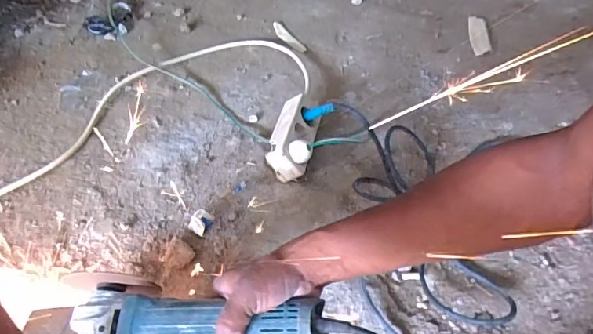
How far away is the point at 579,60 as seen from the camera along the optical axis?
857 millimetres

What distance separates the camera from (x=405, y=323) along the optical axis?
56.7 centimetres

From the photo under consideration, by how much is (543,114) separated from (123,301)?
2.301 ft

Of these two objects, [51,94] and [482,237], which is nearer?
[482,237]

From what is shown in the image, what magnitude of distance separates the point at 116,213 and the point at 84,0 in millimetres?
591

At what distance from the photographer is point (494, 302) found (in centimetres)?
57.5

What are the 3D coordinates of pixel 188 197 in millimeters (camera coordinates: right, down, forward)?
(-165, 47, 696)

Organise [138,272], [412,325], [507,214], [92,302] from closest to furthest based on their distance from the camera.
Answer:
[507,214]
[92,302]
[412,325]
[138,272]

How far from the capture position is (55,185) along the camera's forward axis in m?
0.708

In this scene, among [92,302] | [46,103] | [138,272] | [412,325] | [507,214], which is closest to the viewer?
[507,214]

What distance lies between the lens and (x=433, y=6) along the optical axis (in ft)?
3.286

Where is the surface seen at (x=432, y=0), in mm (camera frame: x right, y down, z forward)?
(305, -373, 1020)

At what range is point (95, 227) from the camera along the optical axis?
2.175 ft

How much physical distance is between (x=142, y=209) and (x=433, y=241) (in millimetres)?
453

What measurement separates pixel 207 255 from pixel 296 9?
628 mm

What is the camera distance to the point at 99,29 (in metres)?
0.947

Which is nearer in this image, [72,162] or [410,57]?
[72,162]

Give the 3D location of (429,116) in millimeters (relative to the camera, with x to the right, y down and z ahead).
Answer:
(232, -88, 796)

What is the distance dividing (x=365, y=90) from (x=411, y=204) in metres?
0.477

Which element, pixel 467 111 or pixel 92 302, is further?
pixel 467 111

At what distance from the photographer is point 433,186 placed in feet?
1.306

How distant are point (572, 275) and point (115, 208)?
25.30 inches

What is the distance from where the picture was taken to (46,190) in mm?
703
